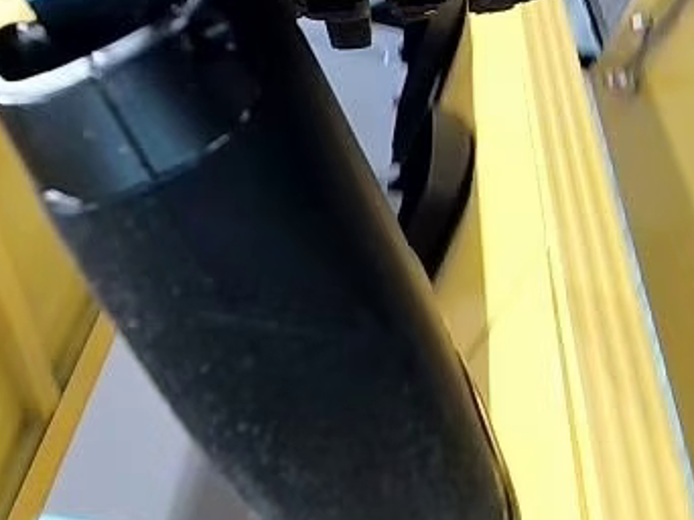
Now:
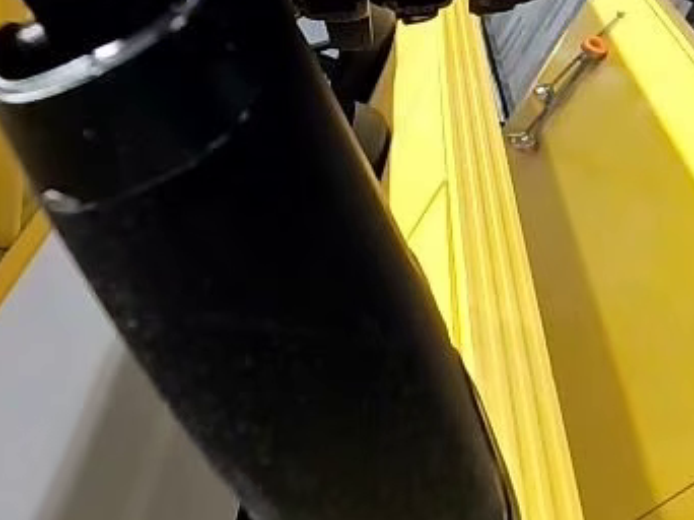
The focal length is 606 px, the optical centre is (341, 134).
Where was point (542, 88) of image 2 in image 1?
[639, 16]
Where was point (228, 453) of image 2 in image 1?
on the gripper
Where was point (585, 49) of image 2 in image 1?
out of view
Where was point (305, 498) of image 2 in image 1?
on the gripper
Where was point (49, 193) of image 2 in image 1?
on the gripper
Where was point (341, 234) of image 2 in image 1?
on the gripper
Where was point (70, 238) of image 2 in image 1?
on the gripper
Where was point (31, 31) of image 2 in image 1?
on the gripper
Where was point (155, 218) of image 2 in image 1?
on the gripper
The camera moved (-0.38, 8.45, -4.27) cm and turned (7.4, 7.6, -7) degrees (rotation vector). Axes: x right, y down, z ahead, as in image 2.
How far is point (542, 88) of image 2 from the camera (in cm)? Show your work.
Match in image 1: (639, 16)
Lens distortion: small
With the camera's turn undone = (639, 16) rotated by (-7.4, -7.6, 7) degrees = (548, 130)
Disparity in y = 130 - 88 = 42 px
Pixels from centre = 130 - 134 = -4 px
Depth = (focal length * move down - pixels from centre * move ahead) / disparity = (606 * 8.45 - (-4) * (-4.27)) / 42 = (5120.7 - 17.08) / 42 = 5103.62 / 42 = 121.5 cm
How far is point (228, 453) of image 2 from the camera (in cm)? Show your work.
Match in image 1: it moves with the camera, so can't triangulate
Depth ~ 7.5 cm
